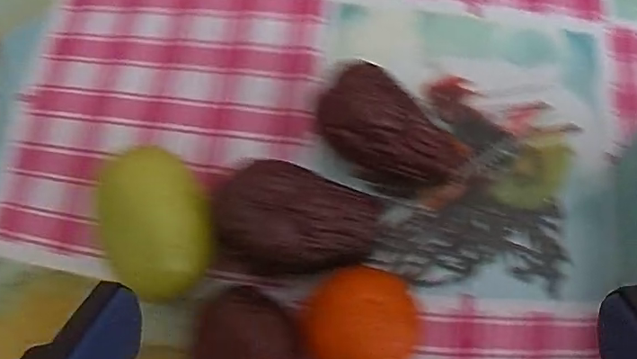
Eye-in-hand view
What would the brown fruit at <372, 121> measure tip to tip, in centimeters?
4.9 cm
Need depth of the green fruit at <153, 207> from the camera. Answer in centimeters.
15.4 cm
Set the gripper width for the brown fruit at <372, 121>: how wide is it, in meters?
0.029 m
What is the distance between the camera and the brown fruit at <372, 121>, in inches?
7.0 in
